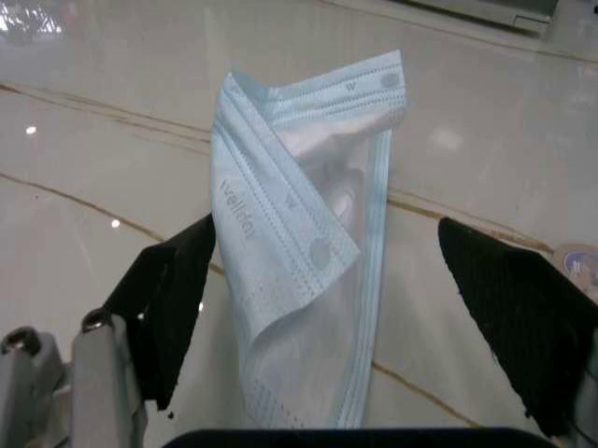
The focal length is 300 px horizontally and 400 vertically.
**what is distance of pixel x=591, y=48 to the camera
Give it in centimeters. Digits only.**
36.2

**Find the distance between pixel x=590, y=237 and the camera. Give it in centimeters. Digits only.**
17.1

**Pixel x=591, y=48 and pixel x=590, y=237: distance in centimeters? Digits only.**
31.8

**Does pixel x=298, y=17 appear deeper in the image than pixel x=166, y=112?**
Yes

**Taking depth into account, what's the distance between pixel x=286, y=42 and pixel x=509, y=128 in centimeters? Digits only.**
23.7

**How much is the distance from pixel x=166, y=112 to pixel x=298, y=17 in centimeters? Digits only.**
24.2

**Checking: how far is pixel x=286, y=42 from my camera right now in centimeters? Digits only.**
35.1

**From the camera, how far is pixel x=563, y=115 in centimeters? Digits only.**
25.9

